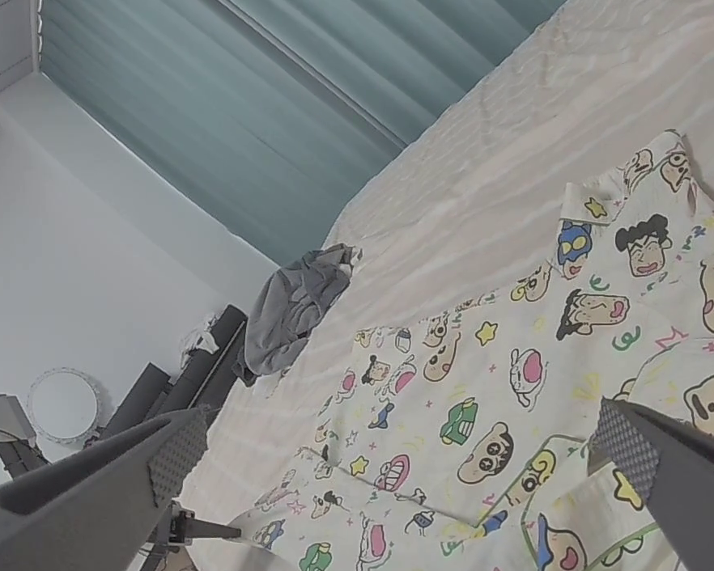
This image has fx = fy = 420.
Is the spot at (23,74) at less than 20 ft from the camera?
Yes
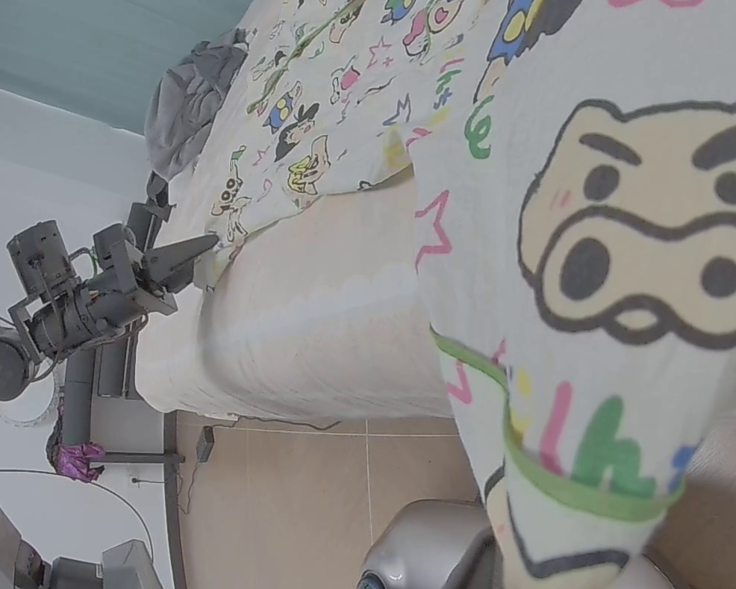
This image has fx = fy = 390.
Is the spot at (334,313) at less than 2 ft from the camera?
Yes
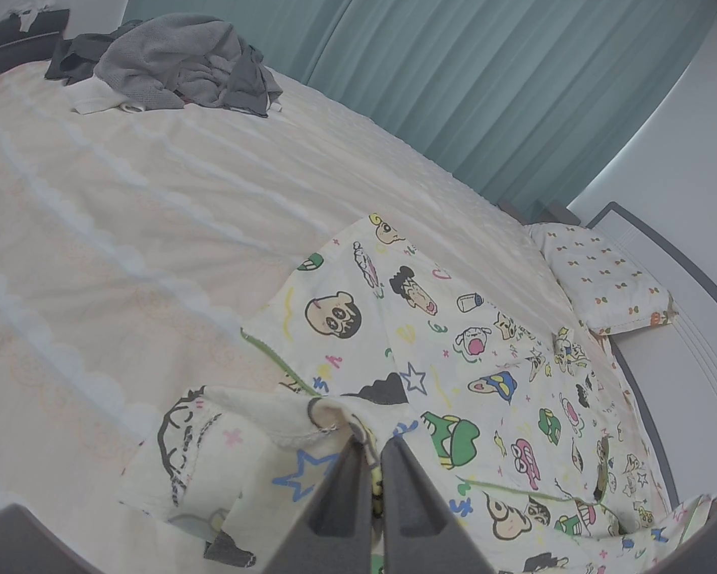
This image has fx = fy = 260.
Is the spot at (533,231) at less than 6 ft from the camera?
Yes
